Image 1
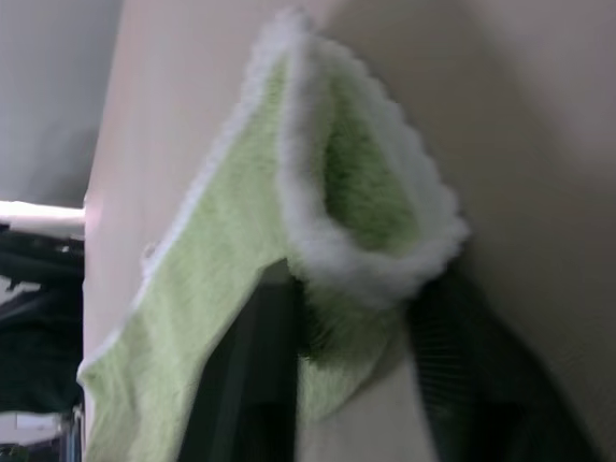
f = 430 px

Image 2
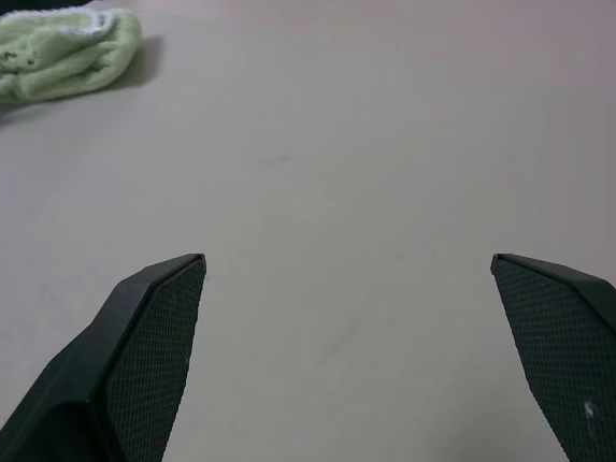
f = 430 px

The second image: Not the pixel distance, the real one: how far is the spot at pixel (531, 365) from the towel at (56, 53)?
44.7 cm
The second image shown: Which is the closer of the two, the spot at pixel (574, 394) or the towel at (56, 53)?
the spot at pixel (574, 394)
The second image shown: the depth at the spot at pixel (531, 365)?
8.7 cm
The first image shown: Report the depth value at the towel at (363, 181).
9.1 cm
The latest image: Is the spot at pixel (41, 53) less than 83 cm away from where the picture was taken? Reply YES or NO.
YES
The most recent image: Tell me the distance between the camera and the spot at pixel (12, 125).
35.4 cm
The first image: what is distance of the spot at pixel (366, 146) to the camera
9.1 cm
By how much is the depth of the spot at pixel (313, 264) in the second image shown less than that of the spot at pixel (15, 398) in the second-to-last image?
65.8 cm
